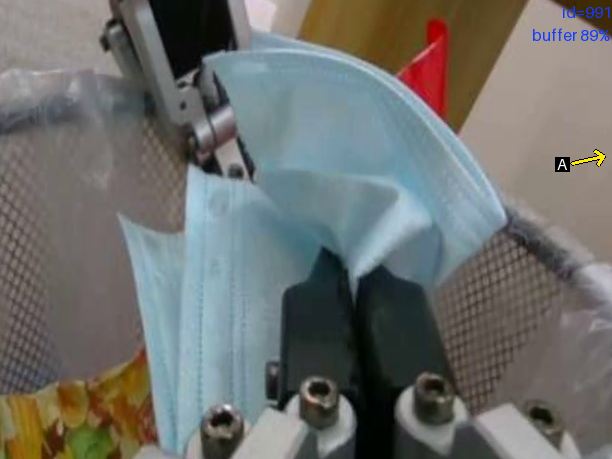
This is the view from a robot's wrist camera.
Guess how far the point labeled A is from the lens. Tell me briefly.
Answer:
94.5 centimeters from the camera.
